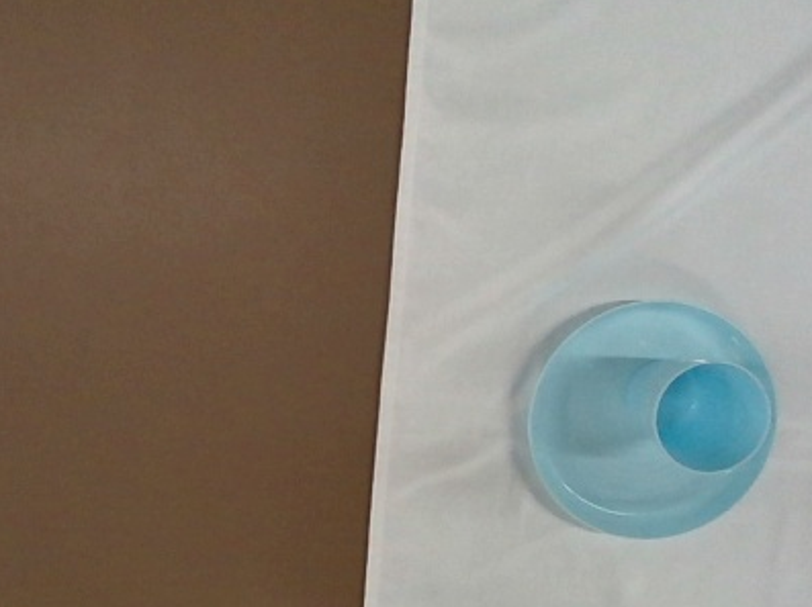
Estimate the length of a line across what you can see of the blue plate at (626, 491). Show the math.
Real size ≈ 18.2 cm
Edges: (650, 303), (650, 536)
Apparent size = 536 - 303 = 233 px
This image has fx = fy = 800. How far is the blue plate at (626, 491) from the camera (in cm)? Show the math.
Distance from the camera = focal length · real size / apparent size = 800 · 18.2 / 233 = 62.5 cm
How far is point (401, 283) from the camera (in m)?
0.604
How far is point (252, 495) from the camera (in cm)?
63.6
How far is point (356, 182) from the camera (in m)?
0.593
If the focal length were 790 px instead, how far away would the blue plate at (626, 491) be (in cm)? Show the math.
Distance from the camera = focal length · real size / apparent size = 790 · 18.2 / 233 = 61.7 cm
